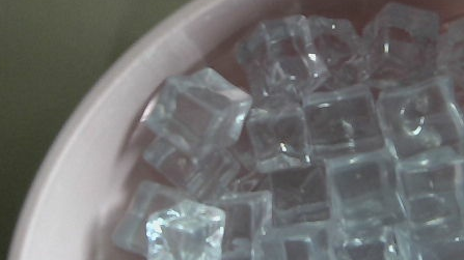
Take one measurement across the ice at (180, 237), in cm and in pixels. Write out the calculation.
Physical size ≈ 2.4 cm
Edge pixels: (146, 234), (220, 242)
Apparent size = √((220 − 146)² + (242 − 234)²) = 74 px
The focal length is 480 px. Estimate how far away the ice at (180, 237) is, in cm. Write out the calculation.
Distance = focal length × physical size / apparent size = 480 × 2.4 / 74 = 15.6 cm
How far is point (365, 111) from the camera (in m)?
0.159
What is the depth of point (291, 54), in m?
0.159
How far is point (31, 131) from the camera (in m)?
0.204
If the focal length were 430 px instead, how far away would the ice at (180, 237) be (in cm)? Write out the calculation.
Distance = focal length × physical size / apparent size = 430 × 2.4 / 74 = 13.9 cm
